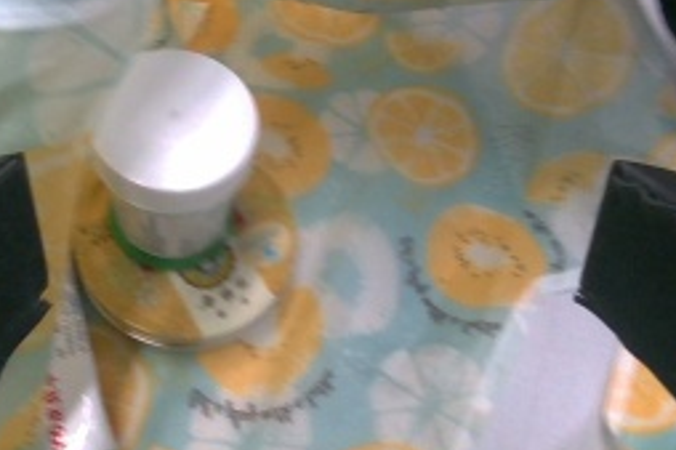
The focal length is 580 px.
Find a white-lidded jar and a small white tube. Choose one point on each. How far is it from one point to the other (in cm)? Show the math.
White-lidded jar: at (176, 129), depth ~ 13.7 cm
Small white tube: at (81, 435), depth ~ 15.8 cm
Offset in the image plane ~ 8.6 cm
Depth offset = 15.8 - 13.7 = 2.1 cm
Total distance = sqrt(offset in the image plane**2 + depth offset**2) = sqrt(8.6**2 + 2.1**2) = 8.9 cm
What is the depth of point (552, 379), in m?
0.208
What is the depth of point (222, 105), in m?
0.142
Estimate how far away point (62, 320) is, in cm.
17.1
